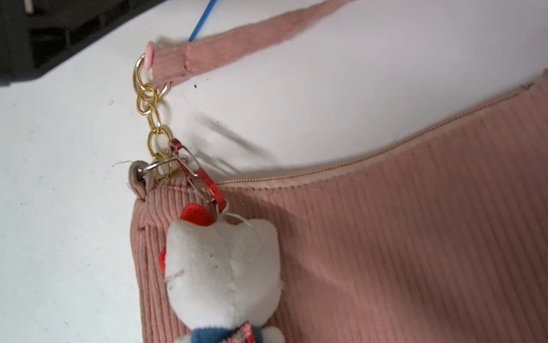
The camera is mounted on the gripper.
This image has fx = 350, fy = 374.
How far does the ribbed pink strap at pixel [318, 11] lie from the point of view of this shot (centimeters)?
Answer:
20.5 centimeters
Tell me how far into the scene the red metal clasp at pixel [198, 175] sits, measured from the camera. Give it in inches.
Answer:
7.7 inches
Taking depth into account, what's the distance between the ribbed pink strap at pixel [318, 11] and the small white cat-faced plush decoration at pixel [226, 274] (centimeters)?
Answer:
14.3 centimeters
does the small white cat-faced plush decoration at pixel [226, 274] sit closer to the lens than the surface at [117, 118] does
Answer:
yes
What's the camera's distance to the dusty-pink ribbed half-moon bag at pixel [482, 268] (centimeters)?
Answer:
15.9 centimeters
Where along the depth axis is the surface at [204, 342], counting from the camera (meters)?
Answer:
0.149 meters
